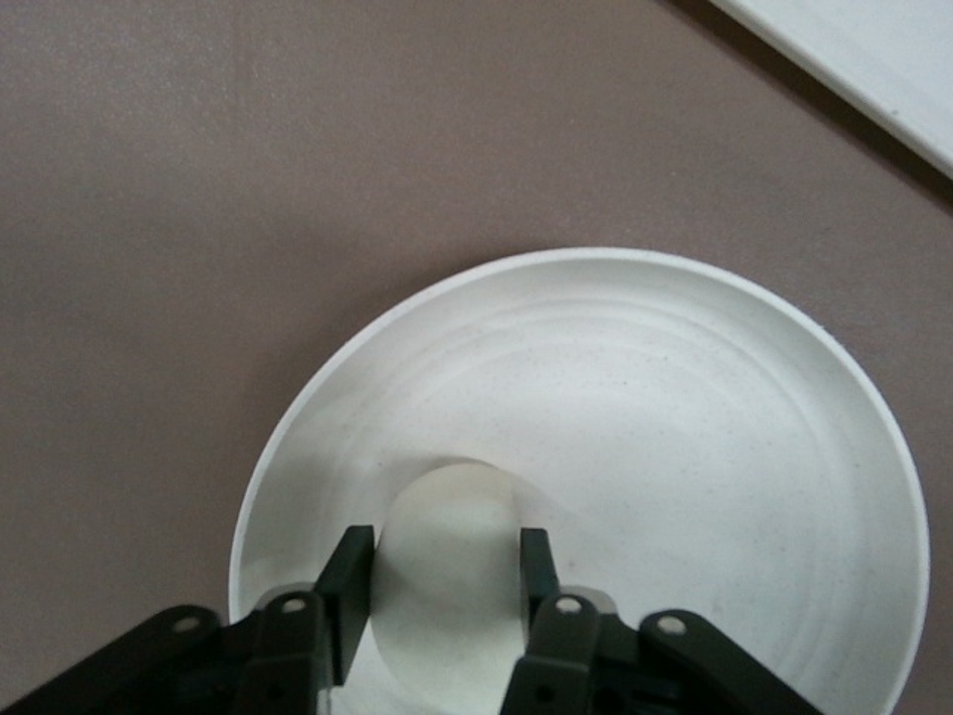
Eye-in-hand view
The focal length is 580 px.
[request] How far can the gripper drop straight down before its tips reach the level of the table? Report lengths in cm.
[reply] 1.7 cm
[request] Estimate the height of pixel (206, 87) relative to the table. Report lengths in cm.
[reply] 0.0 cm
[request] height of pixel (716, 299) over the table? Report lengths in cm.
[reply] 1.8 cm
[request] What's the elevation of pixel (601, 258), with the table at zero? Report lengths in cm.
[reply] 2.2 cm
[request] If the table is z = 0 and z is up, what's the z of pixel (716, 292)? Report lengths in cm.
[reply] 2.0 cm
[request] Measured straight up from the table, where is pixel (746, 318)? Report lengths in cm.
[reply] 1.8 cm
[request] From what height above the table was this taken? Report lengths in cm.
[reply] 17.1 cm
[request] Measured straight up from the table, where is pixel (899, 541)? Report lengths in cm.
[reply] 2.3 cm
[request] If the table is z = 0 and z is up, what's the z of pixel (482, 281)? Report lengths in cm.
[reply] 1.9 cm
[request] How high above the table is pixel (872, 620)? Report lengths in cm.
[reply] 2.1 cm
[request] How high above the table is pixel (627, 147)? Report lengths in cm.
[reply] 0.0 cm
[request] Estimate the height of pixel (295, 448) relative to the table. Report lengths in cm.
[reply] 2.0 cm
